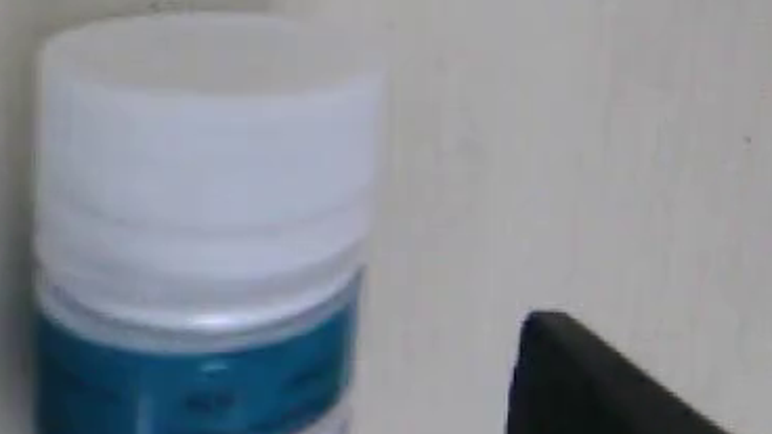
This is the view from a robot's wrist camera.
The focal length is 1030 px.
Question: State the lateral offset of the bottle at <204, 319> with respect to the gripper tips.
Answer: Left: 0.4 cm.

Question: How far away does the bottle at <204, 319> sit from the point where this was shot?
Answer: 9.8 cm.

